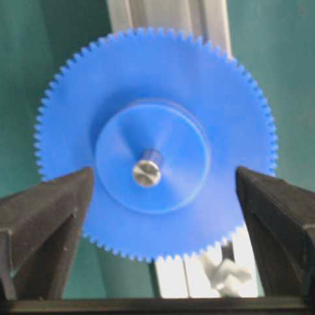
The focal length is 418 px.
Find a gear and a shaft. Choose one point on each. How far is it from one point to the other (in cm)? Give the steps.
Gear: pixel (189, 86), depth ≈ 20.2 cm
Shaft: pixel (148, 172), depth ≈ 18.8 cm
Difference in the image plane ≈ 4.5 cm
Depth difference = 20.2 - 18.8 = 1.4 cm
Straight-line distance = sqrt(difference in the image plane^2 + depth difference^2) = sqrt(4.5^2 + 1.4^2) = 4.7 cm
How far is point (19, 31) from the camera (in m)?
0.25
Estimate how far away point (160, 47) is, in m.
0.20
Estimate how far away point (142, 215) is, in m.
0.22
